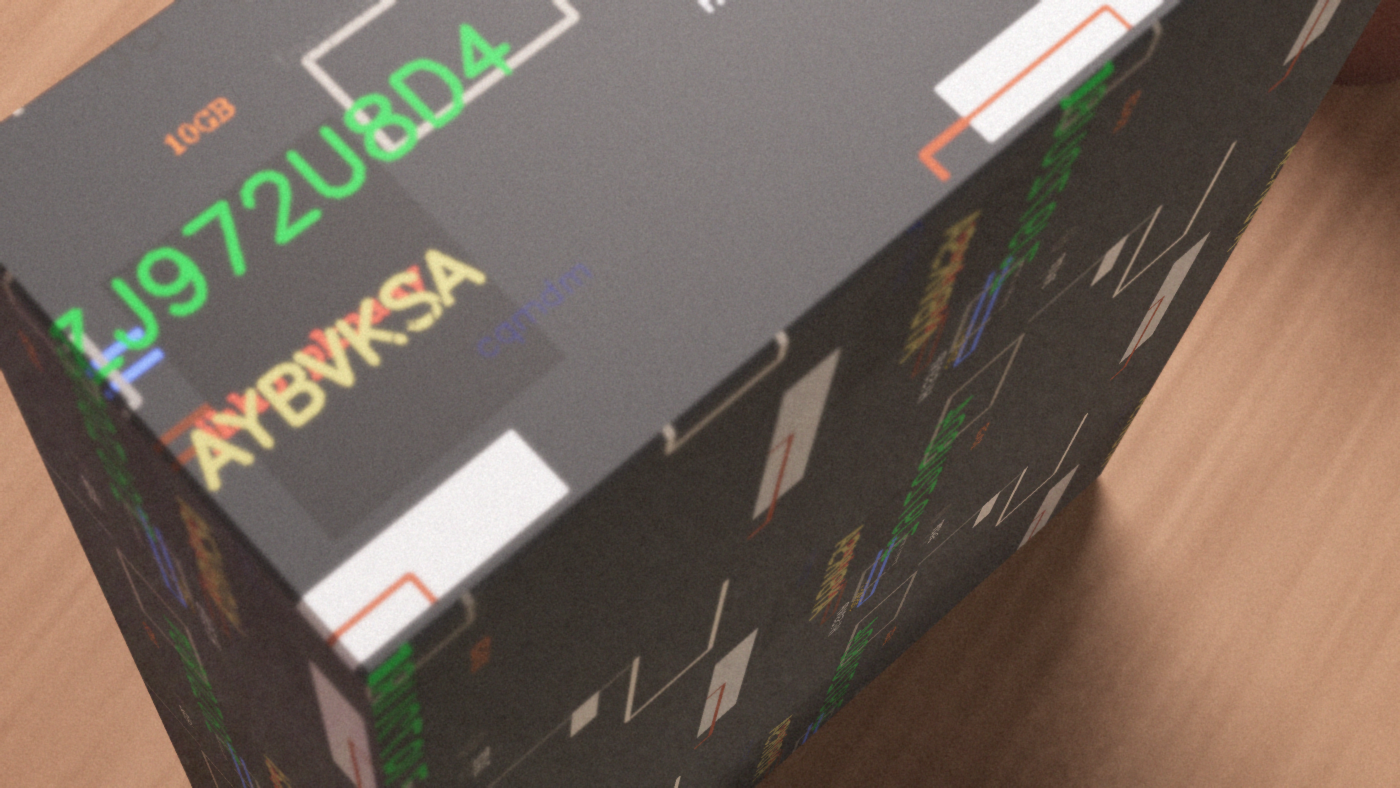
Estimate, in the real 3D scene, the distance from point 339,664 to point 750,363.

0.044 m.

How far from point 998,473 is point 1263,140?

0.069 m.

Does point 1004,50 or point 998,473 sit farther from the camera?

Point 998,473.

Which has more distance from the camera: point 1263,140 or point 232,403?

Point 1263,140.

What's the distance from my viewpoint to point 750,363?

0.218 m.

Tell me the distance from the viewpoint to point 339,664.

0.209 m.

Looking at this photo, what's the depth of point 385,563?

0.208 m.

